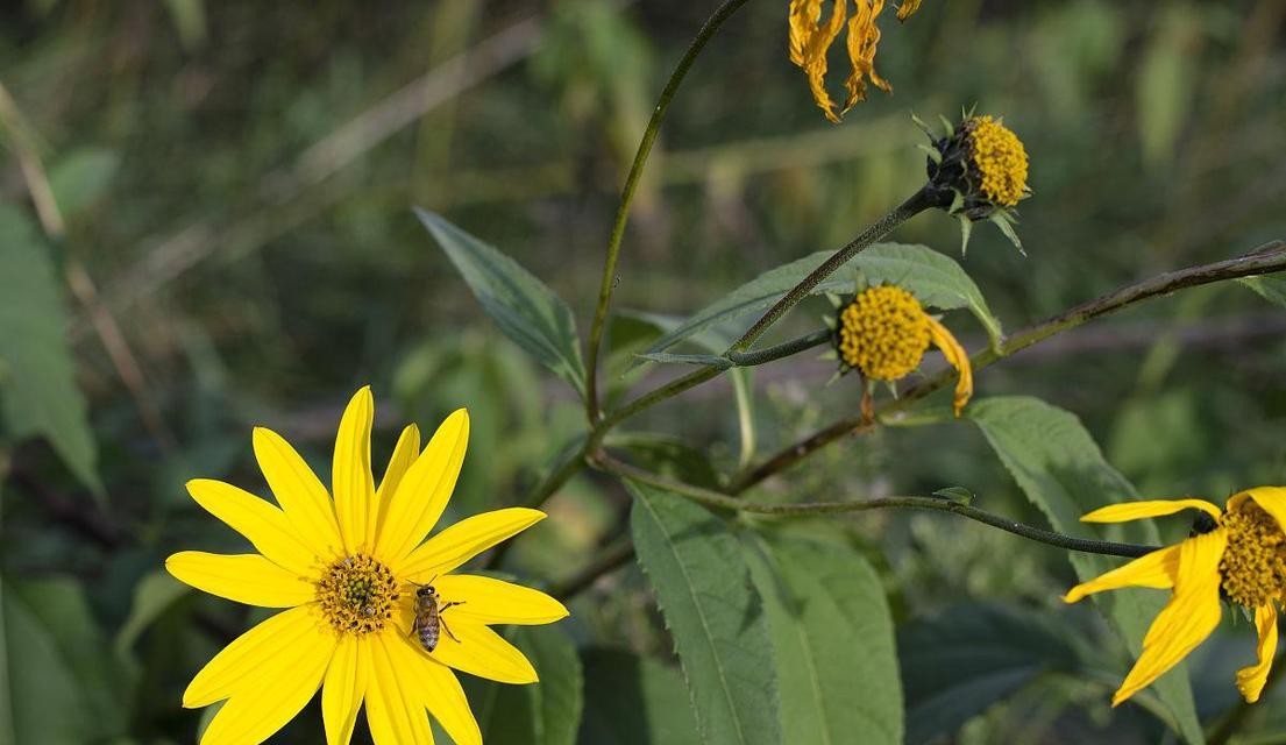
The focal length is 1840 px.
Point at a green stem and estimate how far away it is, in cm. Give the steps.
Pixel: (872, 504)
Edge pixels: (595, 462), (1158, 547)
Size in the image = √((1158 − 595)² + (547 − 462)²) = 569 px
Physical size ≈ 10.9 cm
Distance = focal length × physical size / size in the image = 1840 × 10.9 / 569 = 35.2 cm
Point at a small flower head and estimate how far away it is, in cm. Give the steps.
Pixel: (978, 172)
Edge pixels: (945, 120), (1020, 249)
Size in the image = √((1020 − 945)² + (249 − 120)²) = 149 px
Physical size ≈ 2.7 cm
Distance = focal length × physical size / size in the image = 1840 × 2.7 / 149 = 33.3 cm
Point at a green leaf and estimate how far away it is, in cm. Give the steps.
Pixel: (874, 269)
Edge pixels: (648, 349), (967, 274)
Size in the image = √((967 − 648)² + (349 − 274)²) = 328 px
Physical size ≈ 6.4 cm
Distance = focal length × physical size / size in the image = 1840 × 6.4 / 328 = 35.9 cm
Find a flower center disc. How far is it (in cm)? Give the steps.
Pixel: (882, 333)
Edge pixels: (864, 375), (904, 290)
Size in the image = √((904 − 864)² + (375 − 290)²) = 94 px
Physical size ≈ 1.7 cm
Distance = focal length × physical size / size in the image = 1840 × 1.7 / 94 = 33.3 cm
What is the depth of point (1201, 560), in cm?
32.4
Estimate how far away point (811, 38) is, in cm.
32.9
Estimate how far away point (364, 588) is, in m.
0.36
